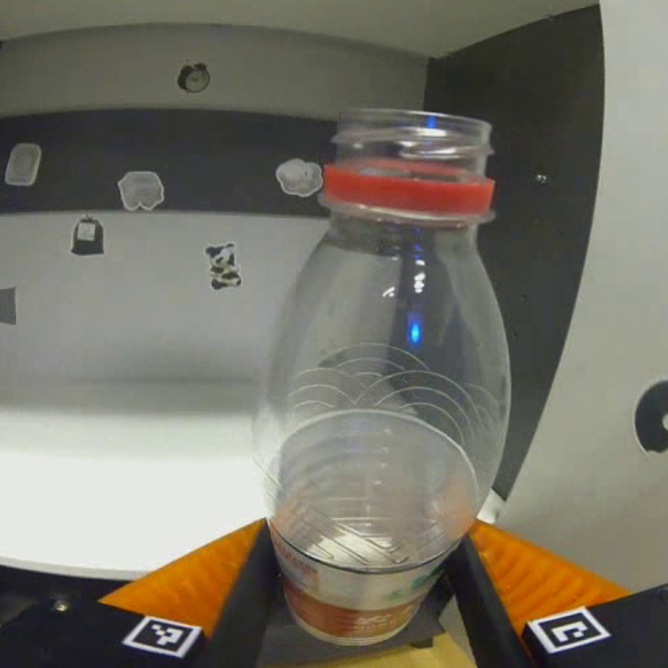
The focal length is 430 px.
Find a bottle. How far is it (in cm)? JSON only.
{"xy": [380, 419], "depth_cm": 7.9}
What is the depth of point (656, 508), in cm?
15.8
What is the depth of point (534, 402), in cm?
27.3
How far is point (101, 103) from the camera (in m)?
0.32
